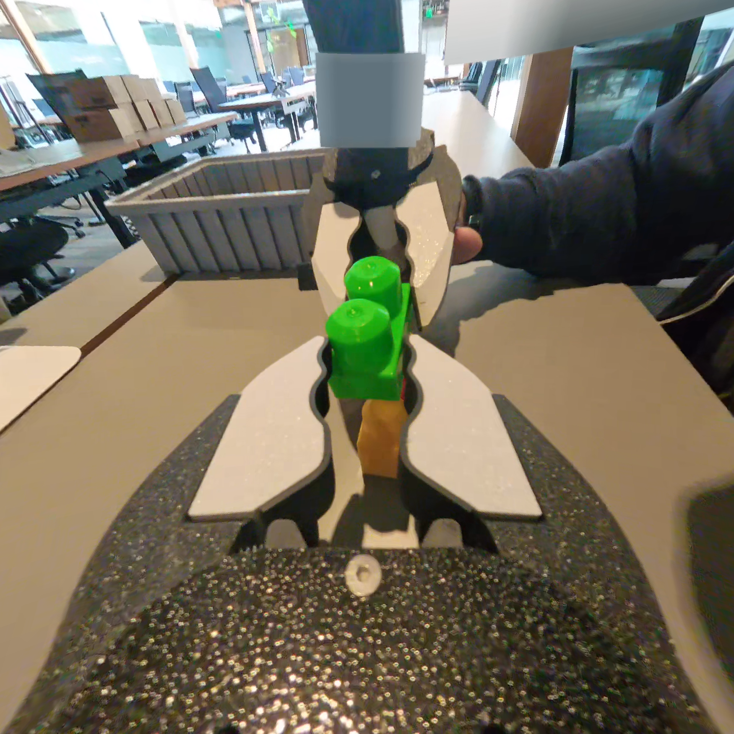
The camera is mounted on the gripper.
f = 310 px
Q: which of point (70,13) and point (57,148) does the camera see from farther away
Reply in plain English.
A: Between point (57,148) and point (70,13), the one that lies farther from the camera is point (70,13).
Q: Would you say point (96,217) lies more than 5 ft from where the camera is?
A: yes
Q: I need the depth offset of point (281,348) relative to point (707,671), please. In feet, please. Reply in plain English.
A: Point (281,348) sits deeper in the scene than point (707,671), by 0.6 ft.
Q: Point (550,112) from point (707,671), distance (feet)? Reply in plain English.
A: A string stretched from point (550,112) to point (707,671) would measure 5.8 ft.
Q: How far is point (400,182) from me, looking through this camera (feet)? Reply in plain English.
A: In this image, the depth of point (400,182) is roughly 0.6 ft.
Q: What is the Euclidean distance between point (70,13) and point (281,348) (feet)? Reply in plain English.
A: The distance separating point (70,13) and point (281,348) is roughly 26.5 ft.
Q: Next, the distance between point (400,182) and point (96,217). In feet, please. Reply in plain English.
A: distance from point (400,182) to point (96,217) is roughly 14.7 ft
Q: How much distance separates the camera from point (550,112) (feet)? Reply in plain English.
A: Point (550,112) appears at a camera distance of 4.2 ft.
